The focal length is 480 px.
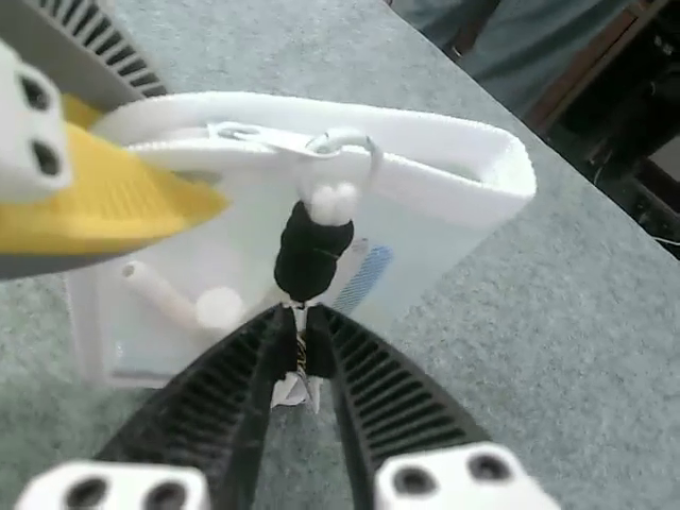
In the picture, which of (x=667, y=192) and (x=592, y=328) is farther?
(x=667, y=192)

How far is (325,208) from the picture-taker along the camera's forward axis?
120 millimetres

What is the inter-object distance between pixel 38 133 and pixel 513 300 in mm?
354

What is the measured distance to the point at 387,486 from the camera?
0.237ft

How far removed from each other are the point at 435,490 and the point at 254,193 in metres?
0.084

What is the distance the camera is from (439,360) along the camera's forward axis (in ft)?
1.084

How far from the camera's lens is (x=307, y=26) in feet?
1.487

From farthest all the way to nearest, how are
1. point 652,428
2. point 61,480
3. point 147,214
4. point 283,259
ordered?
1. point 652,428
2. point 283,259
3. point 147,214
4. point 61,480

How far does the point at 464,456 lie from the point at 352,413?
0.076ft

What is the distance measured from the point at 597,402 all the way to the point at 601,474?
0.160ft

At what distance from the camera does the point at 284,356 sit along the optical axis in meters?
0.118

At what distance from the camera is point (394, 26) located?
19.12 inches

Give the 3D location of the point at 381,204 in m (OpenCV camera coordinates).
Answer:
(0.014, -0.013, 0.136)

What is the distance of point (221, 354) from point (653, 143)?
156.7cm

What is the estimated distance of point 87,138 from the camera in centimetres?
8.7

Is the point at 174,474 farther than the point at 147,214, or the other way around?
the point at 147,214

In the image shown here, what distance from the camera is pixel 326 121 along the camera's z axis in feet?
0.416

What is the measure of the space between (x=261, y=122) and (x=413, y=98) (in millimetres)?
354

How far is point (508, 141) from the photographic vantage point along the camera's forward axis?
0.154 m

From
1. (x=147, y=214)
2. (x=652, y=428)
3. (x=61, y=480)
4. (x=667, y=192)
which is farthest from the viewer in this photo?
(x=667, y=192)

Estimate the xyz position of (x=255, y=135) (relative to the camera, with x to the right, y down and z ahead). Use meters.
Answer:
(-0.019, -0.027, 0.116)

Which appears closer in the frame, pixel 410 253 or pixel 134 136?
pixel 134 136

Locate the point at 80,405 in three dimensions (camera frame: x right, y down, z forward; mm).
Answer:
(-139, 86, 266)
